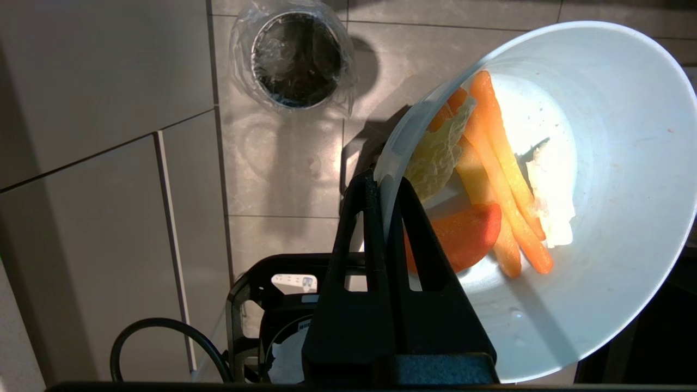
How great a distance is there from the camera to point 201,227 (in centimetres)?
88.6

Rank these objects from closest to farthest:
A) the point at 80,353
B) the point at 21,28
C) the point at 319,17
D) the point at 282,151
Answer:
the point at 21,28 → the point at 80,353 → the point at 319,17 → the point at 282,151

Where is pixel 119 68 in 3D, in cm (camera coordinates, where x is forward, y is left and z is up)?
(51.9, 33.6, 19.5)

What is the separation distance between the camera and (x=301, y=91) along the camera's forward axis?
2.654 feet

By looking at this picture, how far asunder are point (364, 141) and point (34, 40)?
813 millimetres

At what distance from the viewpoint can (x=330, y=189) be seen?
45.09 inches

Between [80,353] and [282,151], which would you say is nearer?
[80,353]

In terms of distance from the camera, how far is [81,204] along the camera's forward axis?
452mm

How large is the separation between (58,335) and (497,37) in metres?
1.14

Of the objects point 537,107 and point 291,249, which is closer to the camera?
point 537,107

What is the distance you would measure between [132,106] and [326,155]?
0.61 meters

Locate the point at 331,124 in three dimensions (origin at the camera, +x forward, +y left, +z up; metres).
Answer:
(1.067, 0.048, 0.231)

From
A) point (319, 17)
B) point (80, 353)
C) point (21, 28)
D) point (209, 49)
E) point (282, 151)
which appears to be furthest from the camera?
point (282, 151)

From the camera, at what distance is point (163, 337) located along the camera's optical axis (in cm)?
69.9

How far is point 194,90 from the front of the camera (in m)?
0.80

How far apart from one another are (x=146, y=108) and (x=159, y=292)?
0.34 metres

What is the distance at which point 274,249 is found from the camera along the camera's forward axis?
1.22 metres

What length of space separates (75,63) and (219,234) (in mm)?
653

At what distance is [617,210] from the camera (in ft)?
0.46

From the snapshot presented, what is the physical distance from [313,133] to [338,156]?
0.338 ft

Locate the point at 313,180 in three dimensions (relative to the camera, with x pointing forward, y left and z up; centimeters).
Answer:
(113.1, 11.0, 6.6)

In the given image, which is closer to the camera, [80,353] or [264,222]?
[80,353]

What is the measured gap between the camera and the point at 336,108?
82.4cm
